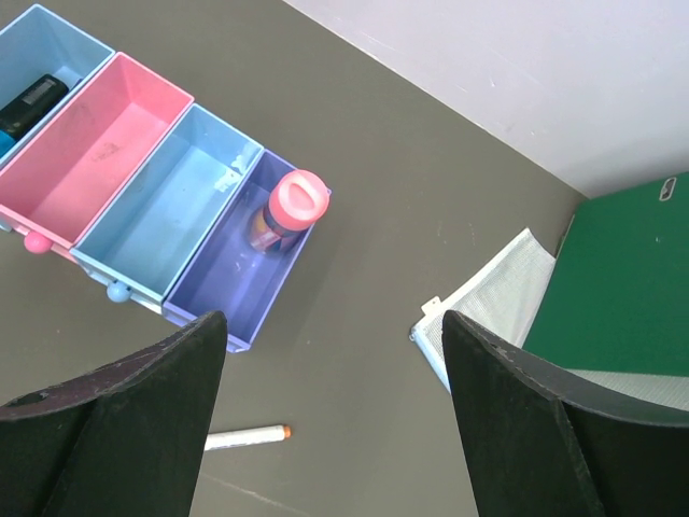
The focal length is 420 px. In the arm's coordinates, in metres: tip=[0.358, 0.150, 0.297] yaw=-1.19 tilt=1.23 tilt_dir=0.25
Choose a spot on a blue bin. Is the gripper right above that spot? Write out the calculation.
Blue bin: pixel (144, 239)
Spot straight below the gripper: (235, 375)
Offset right in the image ≈ -0.096 m
Offset up in the image ≈ 0.121 m
Image right, in the arm's axes = (cos(yaw), sin(yaw)) = (cos(-1.19), sin(-1.19)) = (0.372, -0.928)
Image up, in the arm's axes = (-sin(yaw), cos(yaw)) = (0.928, 0.372)
Move = offset right × image right + offset up × image up = -0.096 × (0.372, -0.928) + 0.121 × (0.928, 0.372) = (0.077, 0.134) m
Target = tip + move = (0.358, 0.150) + (0.077, 0.134) = (0.435, 0.284) m
Distance to move = √(0.077² + 0.134²) = 0.155 m
Lined up (within 0.02 m)? 0.155 ≥ 0.02, so no
